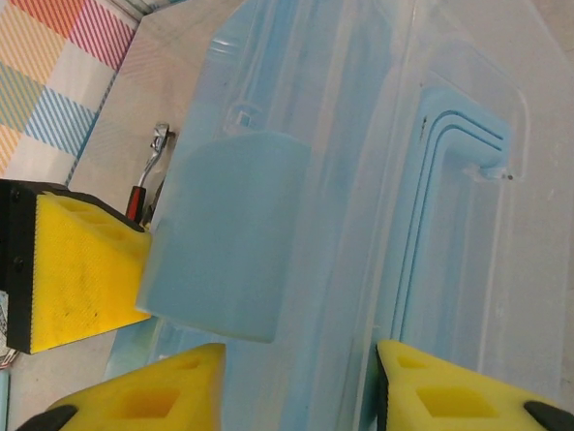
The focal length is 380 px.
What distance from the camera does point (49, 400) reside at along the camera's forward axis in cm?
44.3

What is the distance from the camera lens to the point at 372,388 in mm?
86

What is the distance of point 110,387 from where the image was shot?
6.9cm

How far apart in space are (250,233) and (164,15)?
2.124 ft

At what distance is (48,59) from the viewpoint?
0.632m

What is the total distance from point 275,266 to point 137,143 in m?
0.489

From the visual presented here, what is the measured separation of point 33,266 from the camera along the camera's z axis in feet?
0.454

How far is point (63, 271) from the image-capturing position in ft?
0.431

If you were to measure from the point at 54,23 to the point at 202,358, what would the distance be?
74.3cm

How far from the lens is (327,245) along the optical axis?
0.096 metres

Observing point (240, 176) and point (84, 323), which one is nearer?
point (240, 176)

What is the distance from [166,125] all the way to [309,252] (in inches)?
16.24

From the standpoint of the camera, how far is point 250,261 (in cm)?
8.7

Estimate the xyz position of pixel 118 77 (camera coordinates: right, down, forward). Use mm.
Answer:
(-287, -234, 650)

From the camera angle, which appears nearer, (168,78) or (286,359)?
(286,359)

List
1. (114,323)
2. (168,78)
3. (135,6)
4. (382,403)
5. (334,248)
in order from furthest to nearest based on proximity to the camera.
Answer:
1. (135,6)
2. (168,78)
3. (114,323)
4. (334,248)
5. (382,403)

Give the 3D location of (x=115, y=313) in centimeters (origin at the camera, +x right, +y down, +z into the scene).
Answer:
(-5.5, 3.1, 12.1)

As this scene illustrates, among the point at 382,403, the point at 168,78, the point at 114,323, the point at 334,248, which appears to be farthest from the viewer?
the point at 168,78

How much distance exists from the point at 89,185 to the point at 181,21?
28.0 cm

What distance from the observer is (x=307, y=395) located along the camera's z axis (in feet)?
0.288

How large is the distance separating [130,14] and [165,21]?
150mm

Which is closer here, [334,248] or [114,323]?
[334,248]

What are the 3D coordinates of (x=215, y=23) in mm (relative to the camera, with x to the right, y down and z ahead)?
(-93, -250, 498)
